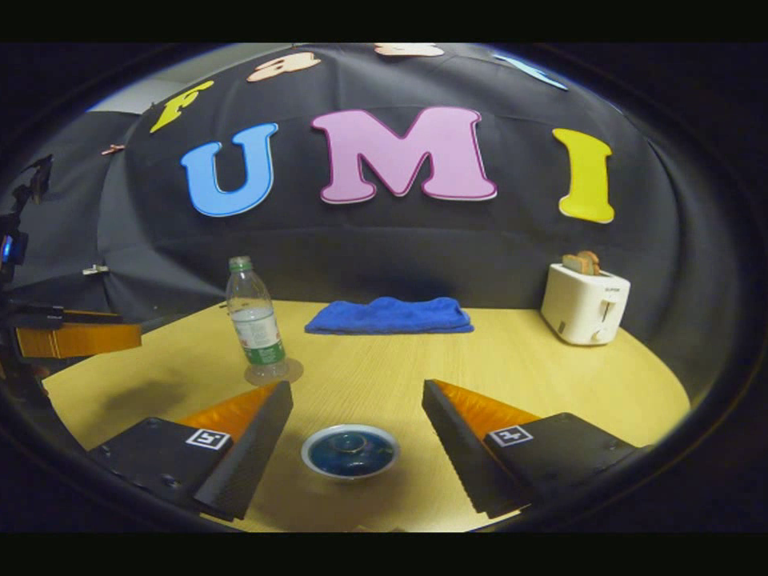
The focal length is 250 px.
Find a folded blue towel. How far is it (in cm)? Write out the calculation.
Location: (390, 315)
Edge pixels: (315, 316), (468, 316)
Apparent span = 468 − 315 = 153 px
Physical span ≈ 32.2 cm
Distance = focal length × physical span ÷ apparent span = 250 × 32.2 ÷ 153 = 52.6 cm
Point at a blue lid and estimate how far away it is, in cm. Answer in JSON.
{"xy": [350, 445], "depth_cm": 19.7}
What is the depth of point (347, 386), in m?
0.333
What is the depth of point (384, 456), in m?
0.184
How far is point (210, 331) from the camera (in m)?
0.522
